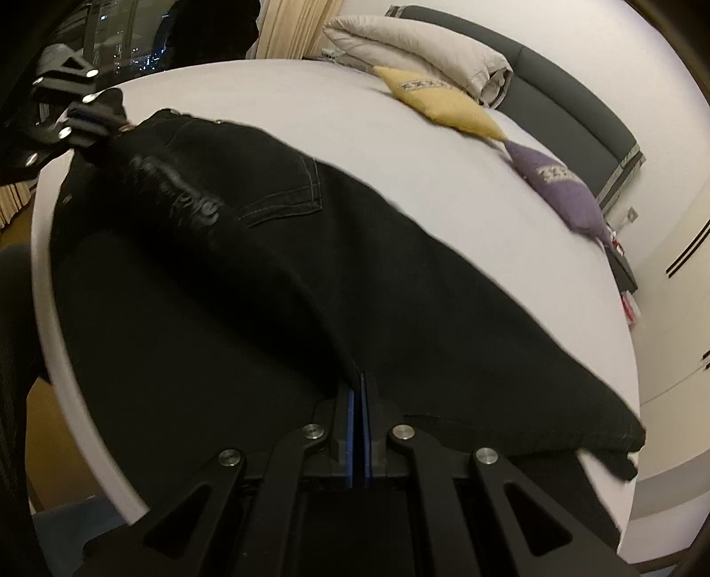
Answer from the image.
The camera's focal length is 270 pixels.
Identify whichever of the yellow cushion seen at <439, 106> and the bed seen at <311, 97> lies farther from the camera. The yellow cushion
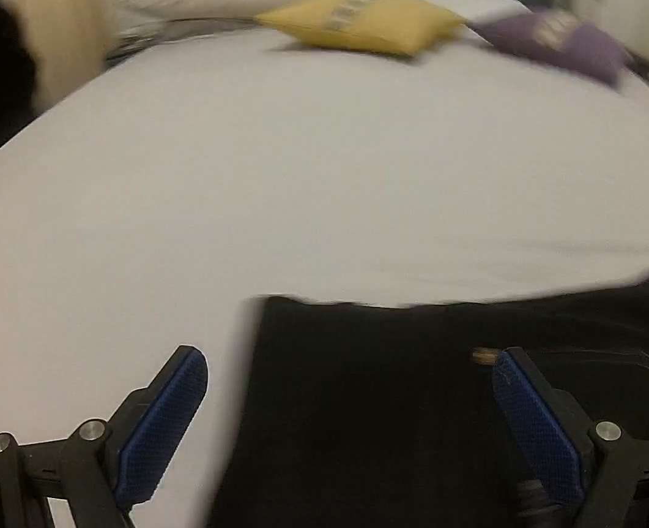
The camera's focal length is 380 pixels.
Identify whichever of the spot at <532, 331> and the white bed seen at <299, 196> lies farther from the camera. The white bed seen at <299, 196>
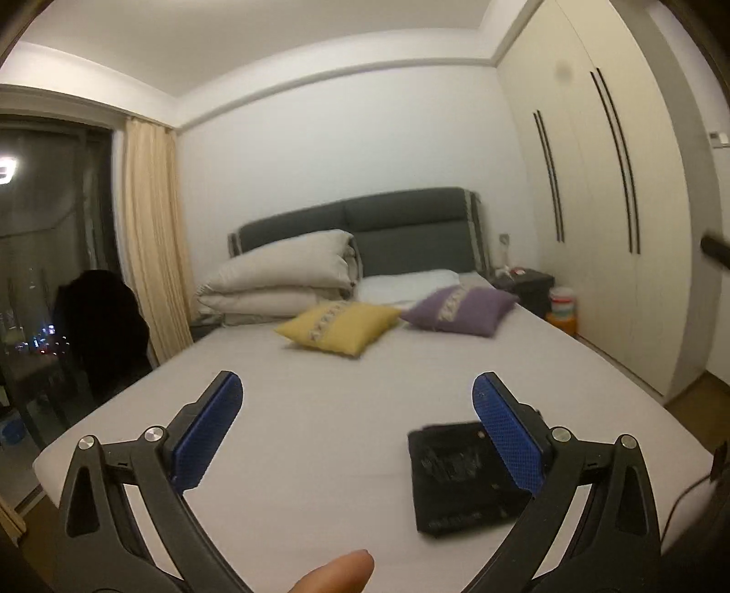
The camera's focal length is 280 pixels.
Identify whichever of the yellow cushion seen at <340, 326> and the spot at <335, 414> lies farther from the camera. The yellow cushion seen at <340, 326>
